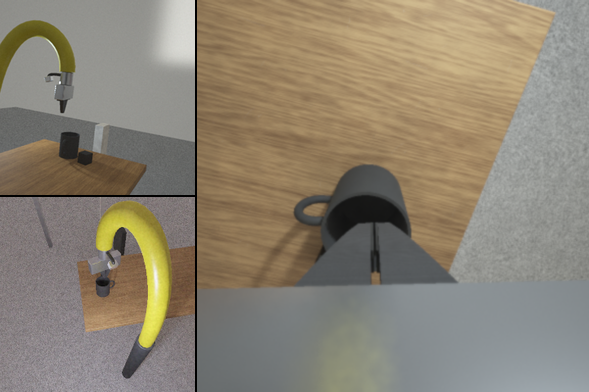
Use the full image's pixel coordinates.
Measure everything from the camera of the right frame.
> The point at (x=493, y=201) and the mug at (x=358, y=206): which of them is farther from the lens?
The point at (x=493, y=201).
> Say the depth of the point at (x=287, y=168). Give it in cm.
32 cm.
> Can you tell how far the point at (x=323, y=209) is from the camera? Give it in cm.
35 cm.
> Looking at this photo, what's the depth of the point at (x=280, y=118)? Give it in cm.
30 cm.
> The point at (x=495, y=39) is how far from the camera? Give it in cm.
29 cm.
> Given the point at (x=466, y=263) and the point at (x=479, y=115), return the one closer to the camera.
The point at (x=479, y=115).
